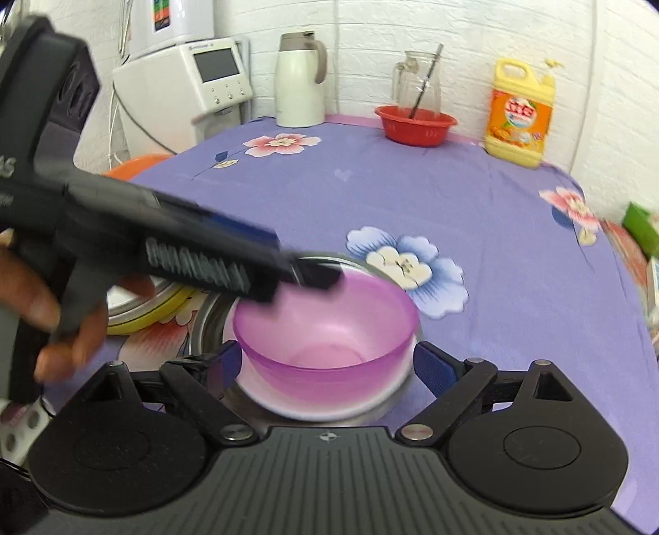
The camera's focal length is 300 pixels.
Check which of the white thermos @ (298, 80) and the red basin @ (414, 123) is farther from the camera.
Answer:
the white thermos
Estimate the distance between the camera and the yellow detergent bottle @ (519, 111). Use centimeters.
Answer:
49.7 cm
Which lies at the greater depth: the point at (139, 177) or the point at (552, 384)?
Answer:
the point at (139, 177)
